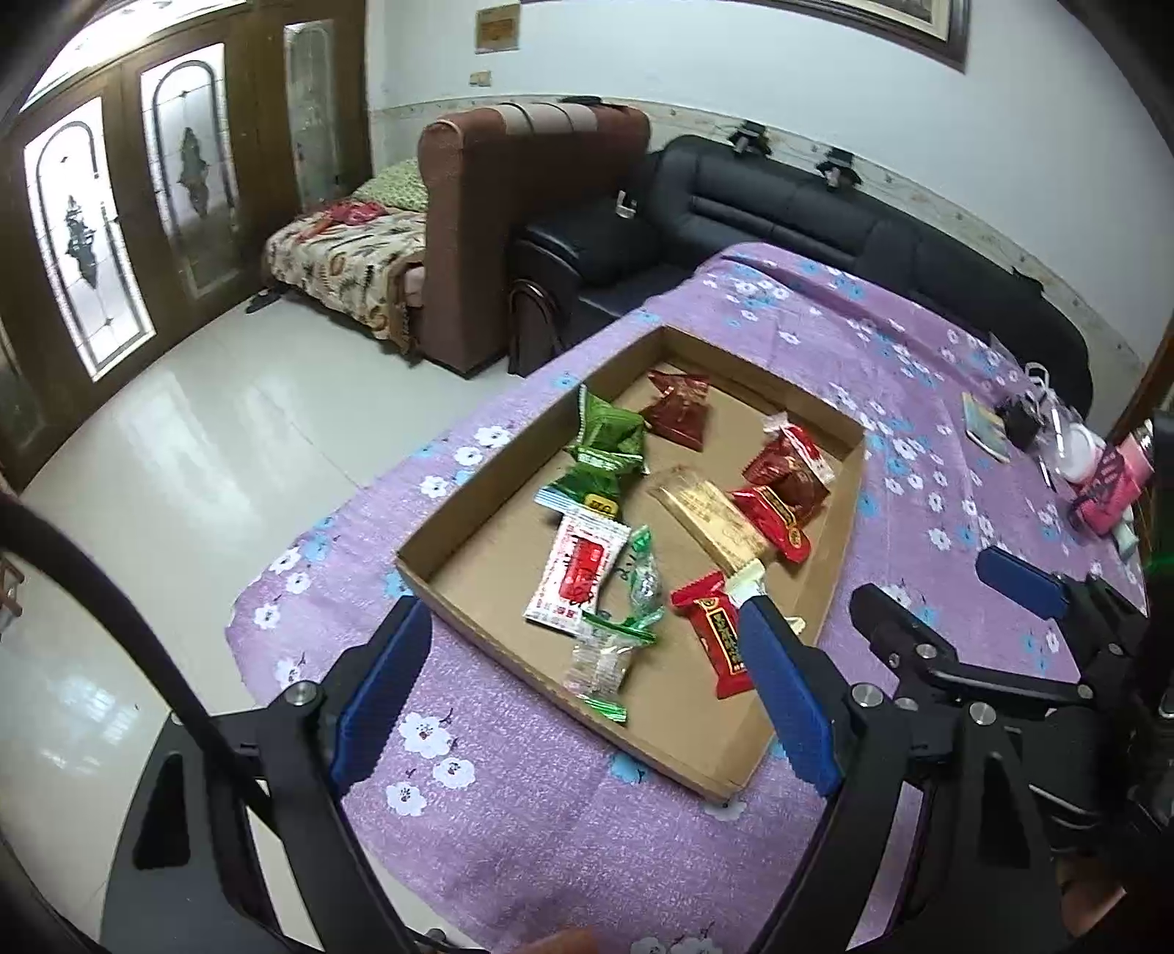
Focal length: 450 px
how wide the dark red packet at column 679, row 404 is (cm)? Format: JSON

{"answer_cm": 4.5}

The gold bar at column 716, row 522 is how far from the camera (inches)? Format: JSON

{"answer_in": 10.9}

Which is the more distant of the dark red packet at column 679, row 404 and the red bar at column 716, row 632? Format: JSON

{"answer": "dark red packet"}

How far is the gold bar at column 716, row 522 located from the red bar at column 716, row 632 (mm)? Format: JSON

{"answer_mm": 77}

